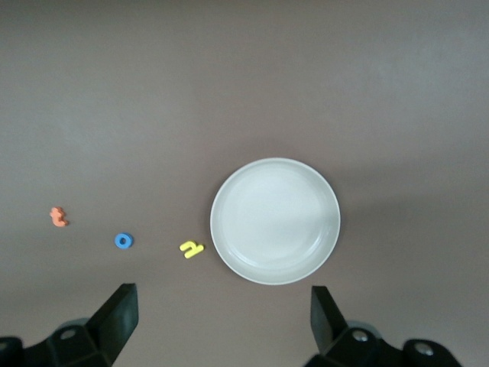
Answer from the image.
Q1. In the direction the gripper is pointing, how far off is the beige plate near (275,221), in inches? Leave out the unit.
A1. 11.9

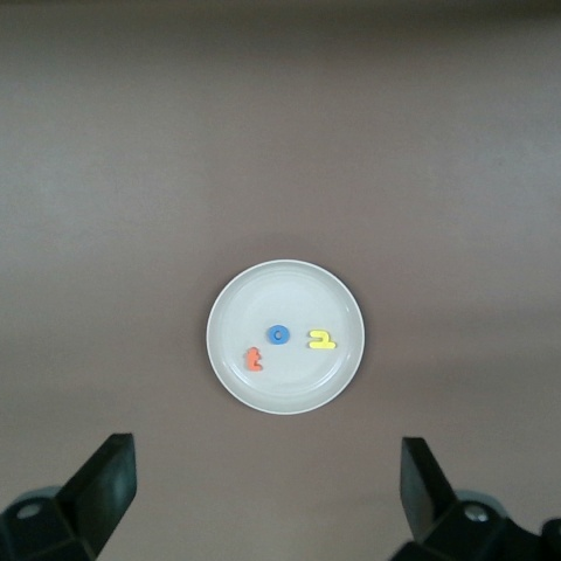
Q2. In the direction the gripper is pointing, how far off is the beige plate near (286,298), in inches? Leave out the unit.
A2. 16.6

